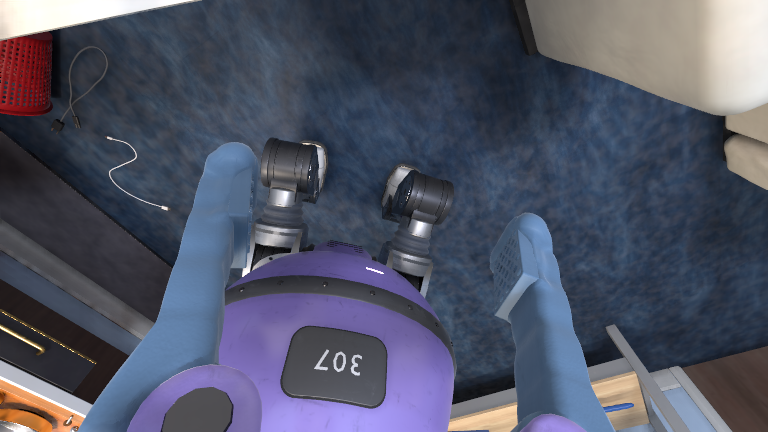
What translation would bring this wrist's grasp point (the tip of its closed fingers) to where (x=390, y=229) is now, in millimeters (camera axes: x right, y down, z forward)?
(26, 57, 1169)

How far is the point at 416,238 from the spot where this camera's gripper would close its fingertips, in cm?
70.1

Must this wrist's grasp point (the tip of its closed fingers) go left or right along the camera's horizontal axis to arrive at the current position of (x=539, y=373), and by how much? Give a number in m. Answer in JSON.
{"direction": "right", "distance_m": 0.038}

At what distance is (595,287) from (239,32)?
1700mm

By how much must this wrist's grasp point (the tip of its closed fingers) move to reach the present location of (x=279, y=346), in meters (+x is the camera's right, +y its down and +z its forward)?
(-0.121, 0.153, 0.240)

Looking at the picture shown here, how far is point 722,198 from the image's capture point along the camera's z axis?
122.1 cm

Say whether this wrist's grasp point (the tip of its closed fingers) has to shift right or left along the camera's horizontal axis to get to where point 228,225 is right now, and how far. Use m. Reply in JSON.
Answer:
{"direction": "left", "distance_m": 0.043}

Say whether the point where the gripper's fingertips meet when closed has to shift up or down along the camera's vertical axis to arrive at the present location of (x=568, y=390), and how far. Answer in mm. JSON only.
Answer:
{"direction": "down", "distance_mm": 42}

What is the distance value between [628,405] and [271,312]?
68.64 inches

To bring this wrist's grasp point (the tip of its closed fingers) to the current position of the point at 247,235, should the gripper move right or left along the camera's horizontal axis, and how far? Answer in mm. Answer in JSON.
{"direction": "left", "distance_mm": 41}

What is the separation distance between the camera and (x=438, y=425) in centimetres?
40.3

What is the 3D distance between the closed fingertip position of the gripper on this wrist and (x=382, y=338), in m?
0.317

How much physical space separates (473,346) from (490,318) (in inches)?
9.01

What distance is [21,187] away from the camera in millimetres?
1193

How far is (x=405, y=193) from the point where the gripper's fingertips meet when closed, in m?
0.721

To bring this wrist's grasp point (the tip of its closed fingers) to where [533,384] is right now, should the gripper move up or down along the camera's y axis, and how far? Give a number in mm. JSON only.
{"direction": "down", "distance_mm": 45}

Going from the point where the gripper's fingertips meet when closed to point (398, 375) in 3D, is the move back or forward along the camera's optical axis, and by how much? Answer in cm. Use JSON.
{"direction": "forward", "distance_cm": 25.3}

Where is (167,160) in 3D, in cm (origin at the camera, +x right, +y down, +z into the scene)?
(-75.9, -19.4, 114.5)

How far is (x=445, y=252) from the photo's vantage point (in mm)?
1370

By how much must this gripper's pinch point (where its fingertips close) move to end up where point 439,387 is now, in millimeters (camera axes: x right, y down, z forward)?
(73, 229, 295)
